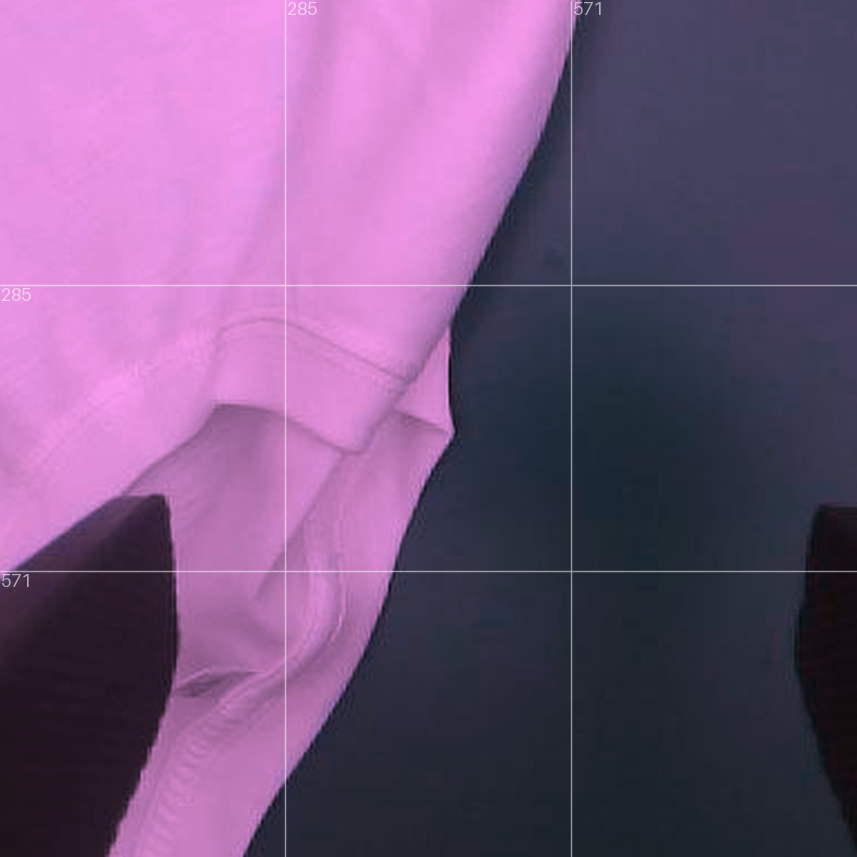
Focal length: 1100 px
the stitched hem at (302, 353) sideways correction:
left by 44mm
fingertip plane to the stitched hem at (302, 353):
138mm
